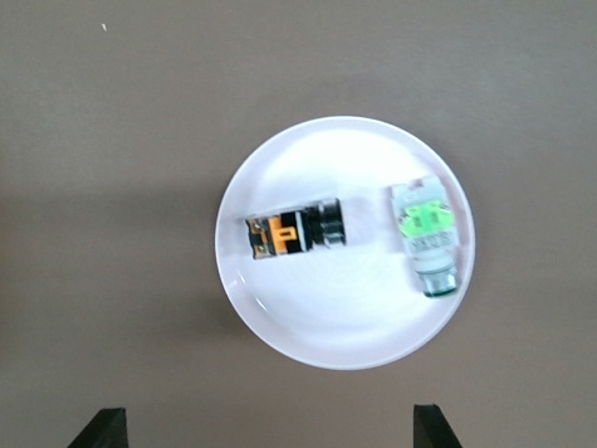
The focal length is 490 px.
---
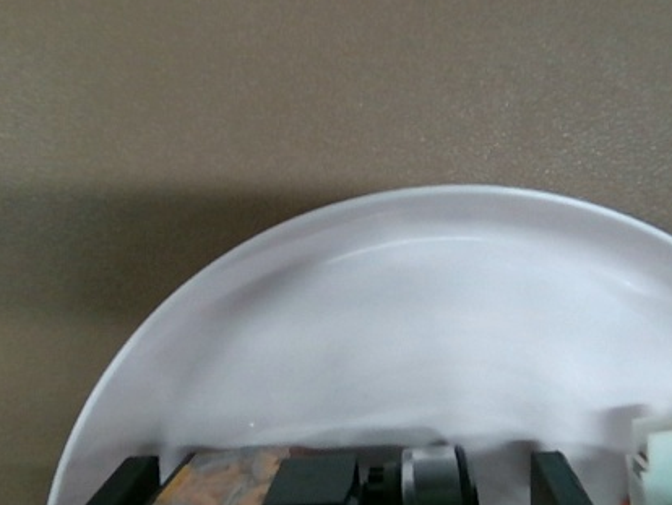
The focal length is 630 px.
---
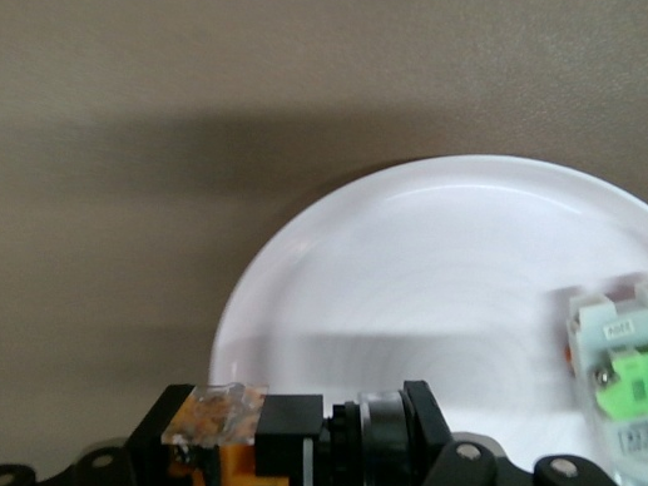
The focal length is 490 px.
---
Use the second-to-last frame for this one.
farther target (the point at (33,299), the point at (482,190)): the point at (33,299)
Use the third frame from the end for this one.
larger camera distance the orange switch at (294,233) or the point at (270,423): the point at (270,423)
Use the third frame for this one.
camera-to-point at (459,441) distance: 0.116 metres
